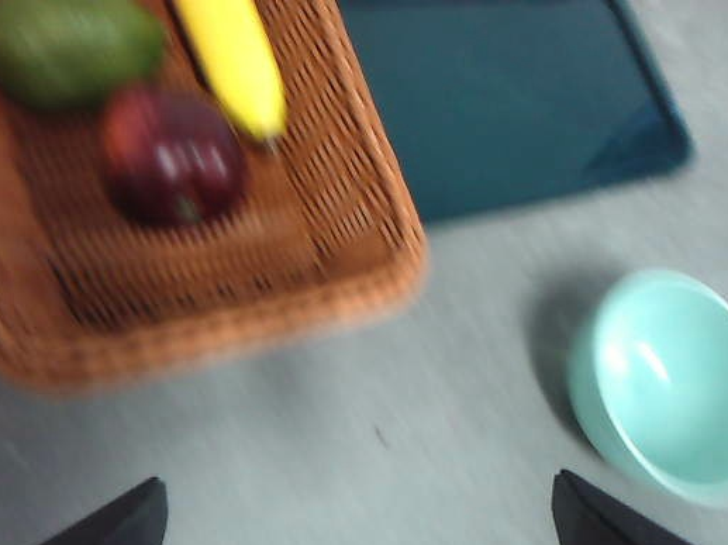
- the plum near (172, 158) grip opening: 6.0 cm.
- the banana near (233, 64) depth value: 31.3 cm.
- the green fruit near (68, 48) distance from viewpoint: 28.0 cm.
